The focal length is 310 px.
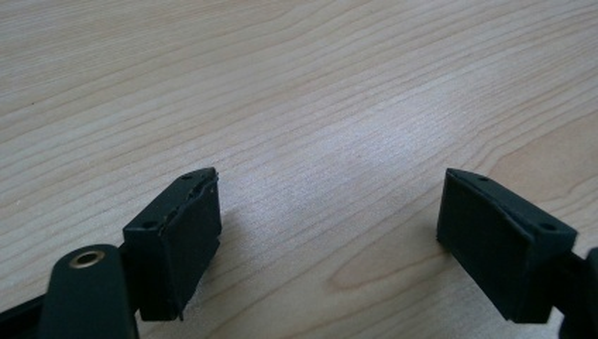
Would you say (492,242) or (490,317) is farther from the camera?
(490,317)

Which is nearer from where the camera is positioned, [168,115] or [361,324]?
[361,324]

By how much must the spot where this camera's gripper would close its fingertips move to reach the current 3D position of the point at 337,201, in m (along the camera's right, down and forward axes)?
(0.004, 0.004, -0.004)

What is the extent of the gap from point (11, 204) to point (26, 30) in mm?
101

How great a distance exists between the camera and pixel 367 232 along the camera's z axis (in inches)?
4.11

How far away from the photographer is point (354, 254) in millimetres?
101

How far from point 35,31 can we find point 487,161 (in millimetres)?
219

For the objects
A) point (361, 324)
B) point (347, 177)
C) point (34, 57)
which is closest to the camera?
point (361, 324)

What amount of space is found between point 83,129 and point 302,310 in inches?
4.40

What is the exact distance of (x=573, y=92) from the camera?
0.134m

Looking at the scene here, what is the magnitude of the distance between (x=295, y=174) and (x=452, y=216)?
5.4cm

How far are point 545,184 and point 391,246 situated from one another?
0.065 meters

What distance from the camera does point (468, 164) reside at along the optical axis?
11.7cm

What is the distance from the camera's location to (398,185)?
0.113 m

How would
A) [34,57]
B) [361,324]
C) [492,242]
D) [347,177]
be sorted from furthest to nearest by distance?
[34,57] → [347,177] → [361,324] → [492,242]

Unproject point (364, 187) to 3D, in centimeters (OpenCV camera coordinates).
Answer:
(2.4, 0.6, 11.2)

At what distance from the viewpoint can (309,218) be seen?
10.7 centimetres

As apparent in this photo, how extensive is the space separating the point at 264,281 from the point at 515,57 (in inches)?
6.00

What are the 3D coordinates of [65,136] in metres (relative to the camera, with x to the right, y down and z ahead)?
(-0.095, -0.014, 0.123)

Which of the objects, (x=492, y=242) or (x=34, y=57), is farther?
(x=34, y=57)

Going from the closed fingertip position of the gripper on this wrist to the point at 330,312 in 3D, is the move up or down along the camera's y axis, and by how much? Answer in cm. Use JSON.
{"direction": "down", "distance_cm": 3.6}

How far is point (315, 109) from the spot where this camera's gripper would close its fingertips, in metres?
0.037

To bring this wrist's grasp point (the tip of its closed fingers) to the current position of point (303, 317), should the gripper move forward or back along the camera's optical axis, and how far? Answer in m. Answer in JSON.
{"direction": "back", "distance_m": 0.022}

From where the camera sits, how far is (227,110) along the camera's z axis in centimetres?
12.9

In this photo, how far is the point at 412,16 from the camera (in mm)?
159

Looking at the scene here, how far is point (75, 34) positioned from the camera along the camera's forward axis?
0.153 metres

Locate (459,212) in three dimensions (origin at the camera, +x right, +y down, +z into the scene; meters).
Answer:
(0.042, 0.011, 0.081)
